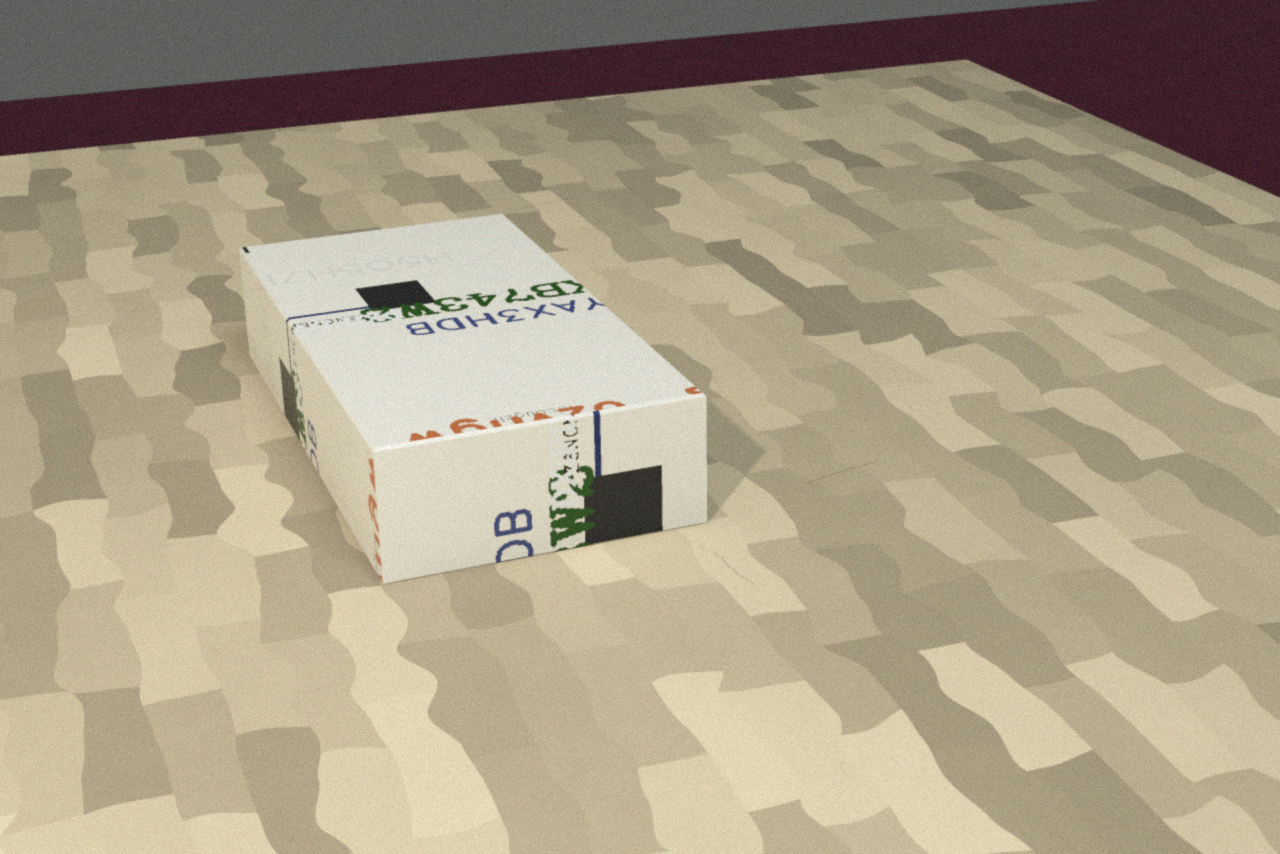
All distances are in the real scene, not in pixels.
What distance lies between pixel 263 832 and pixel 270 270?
24.4 centimetres

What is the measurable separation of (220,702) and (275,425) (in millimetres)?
157

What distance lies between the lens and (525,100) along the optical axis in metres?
4.80

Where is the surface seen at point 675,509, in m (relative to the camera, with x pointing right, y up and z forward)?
(0.009, -0.022, 0.512)

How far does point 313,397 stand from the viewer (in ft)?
1.76

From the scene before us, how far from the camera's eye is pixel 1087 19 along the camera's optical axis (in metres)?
5.55

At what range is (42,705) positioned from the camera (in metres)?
0.44

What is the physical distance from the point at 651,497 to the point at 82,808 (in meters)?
0.17

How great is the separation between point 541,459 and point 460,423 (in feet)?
0.07

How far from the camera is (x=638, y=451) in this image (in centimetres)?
50.2

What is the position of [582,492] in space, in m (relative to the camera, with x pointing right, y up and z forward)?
(-0.015, -0.017, 0.500)

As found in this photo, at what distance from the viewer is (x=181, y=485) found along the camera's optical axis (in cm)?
54.5

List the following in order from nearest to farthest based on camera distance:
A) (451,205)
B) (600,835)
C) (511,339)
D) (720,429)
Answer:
(600,835)
(511,339)
(720,429)
(451,205)

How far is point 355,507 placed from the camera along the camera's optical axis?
0.51 metres

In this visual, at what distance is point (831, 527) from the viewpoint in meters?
0.52

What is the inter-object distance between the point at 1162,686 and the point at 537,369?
181mm

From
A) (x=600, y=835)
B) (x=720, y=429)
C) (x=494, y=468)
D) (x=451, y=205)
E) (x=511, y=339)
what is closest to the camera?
(x=600, y=835)

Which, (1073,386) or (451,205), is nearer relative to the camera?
(1073,386)

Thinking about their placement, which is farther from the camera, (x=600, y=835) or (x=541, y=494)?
(x=541, y=494)

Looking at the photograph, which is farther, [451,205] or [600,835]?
[451,205]

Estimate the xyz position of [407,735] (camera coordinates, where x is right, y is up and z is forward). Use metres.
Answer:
(-0.050, -0.067, 0.426)

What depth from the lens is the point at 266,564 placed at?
50.1 cm

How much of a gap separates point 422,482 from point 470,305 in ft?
0.32
